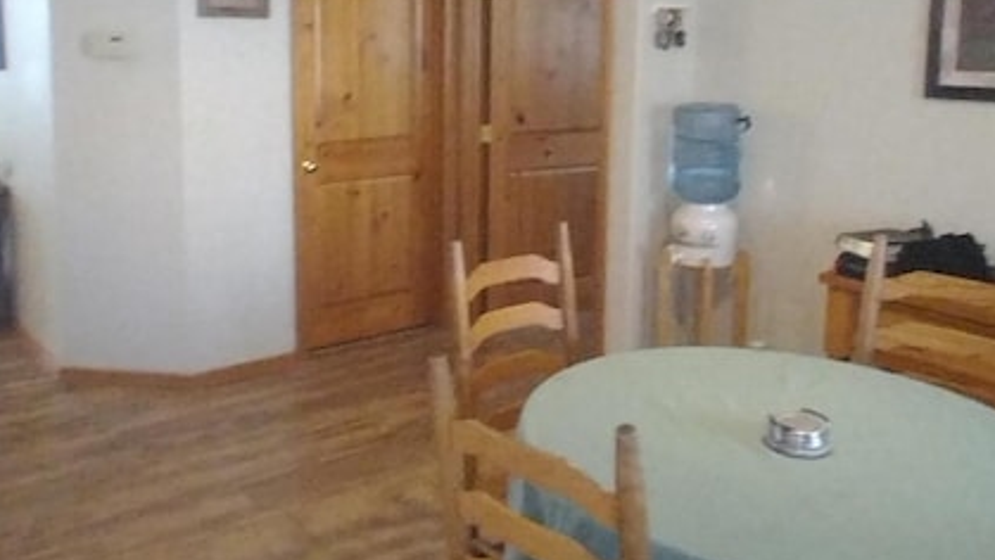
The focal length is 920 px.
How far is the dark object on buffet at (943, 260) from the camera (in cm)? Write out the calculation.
Endpoints: (895, 257), (990, 265)
Real span ≈ 29.9 cm
Span in pixels = √((990 - 895)² + (265 - 257)²) = 95 px
Distance = focal length × real span / span in pixels = 920 × 29.9 / 95 = 289.6 cm
